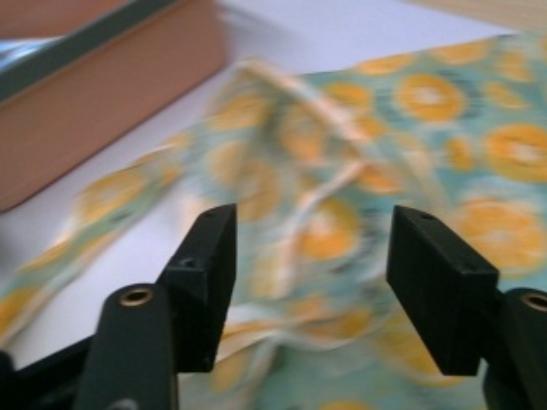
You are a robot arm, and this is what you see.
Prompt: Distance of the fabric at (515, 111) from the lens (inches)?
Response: Maybe 9.5 inches.

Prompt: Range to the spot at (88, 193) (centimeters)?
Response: It's roughly 27.4 centimeters from the lens.

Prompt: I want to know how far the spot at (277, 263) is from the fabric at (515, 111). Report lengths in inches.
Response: Around 7.3 inches.

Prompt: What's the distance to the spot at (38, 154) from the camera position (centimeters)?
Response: It's 26.3 centimeters away.

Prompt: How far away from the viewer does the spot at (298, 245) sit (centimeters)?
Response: That's 21.5 centimeters.

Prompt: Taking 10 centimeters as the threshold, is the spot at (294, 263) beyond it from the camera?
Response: Yes

